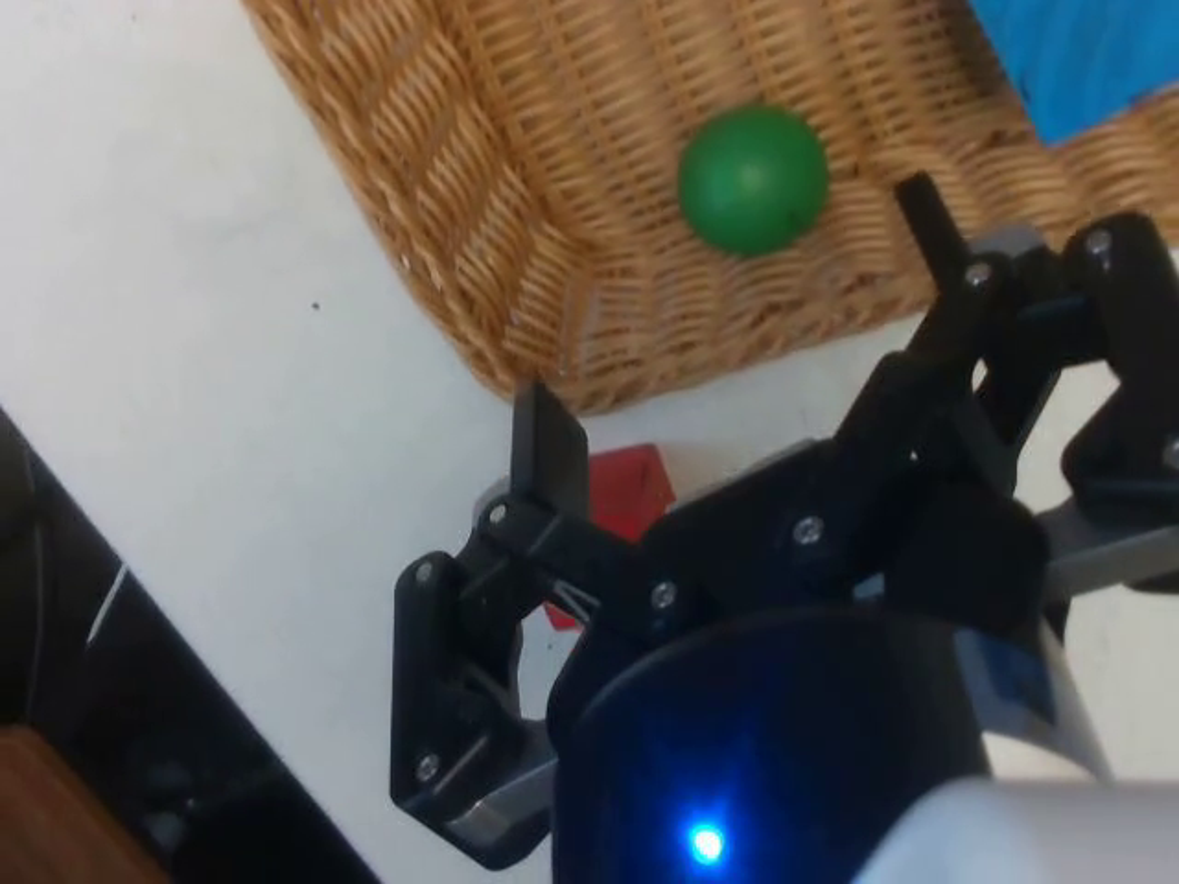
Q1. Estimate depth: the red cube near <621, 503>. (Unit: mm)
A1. about 407 millimeters

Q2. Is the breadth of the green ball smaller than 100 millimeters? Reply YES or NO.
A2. YES

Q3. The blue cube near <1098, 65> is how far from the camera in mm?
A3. about 269 millimeters

